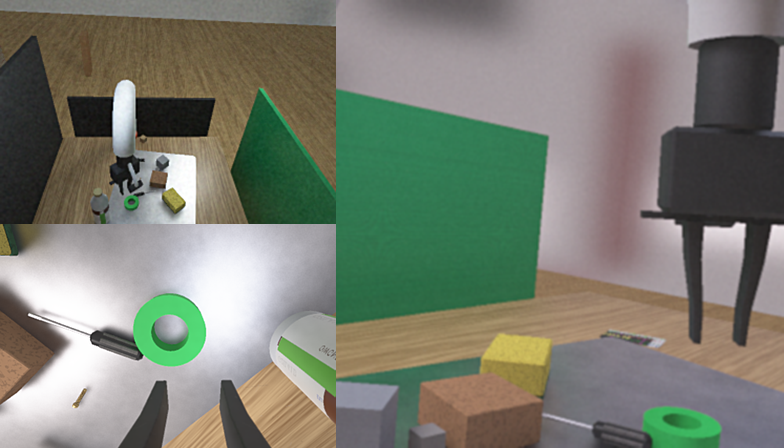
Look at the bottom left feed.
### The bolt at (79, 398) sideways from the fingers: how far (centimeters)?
left: 12.1

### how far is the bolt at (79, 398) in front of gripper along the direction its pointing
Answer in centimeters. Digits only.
8.0

